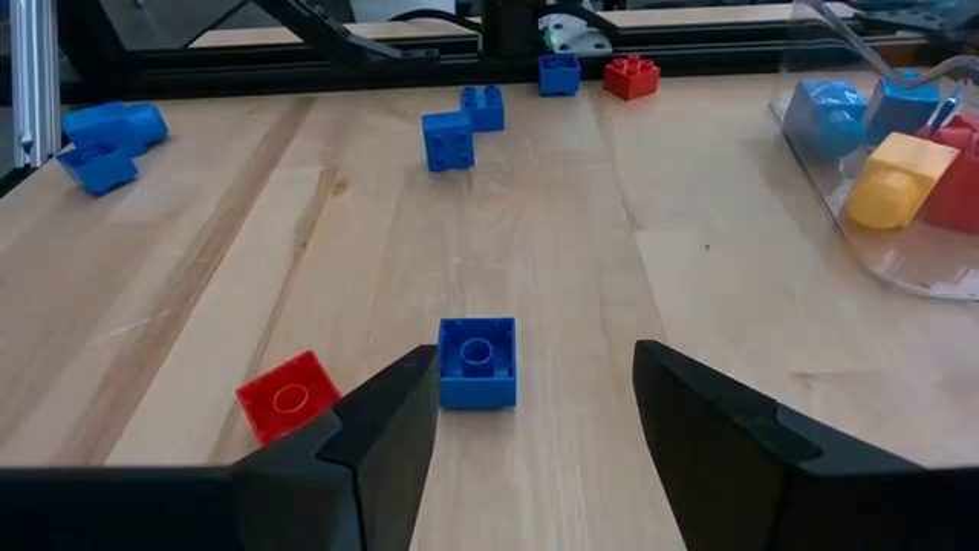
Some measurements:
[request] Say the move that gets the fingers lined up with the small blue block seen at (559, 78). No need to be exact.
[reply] right 44 millimetres, then up 66 millimetres
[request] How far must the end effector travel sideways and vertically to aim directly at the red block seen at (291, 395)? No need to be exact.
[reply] left 88 millimetres, then down 54 millimetres
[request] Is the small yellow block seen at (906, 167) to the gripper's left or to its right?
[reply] right
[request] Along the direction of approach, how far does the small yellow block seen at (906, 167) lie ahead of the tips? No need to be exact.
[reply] 164 millimetres
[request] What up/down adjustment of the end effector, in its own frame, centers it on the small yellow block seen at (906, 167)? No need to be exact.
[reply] up 19 millimetres
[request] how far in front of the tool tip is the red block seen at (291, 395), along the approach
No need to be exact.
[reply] 67 millimetres
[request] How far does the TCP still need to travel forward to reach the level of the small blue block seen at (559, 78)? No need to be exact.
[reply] 340 millimetres
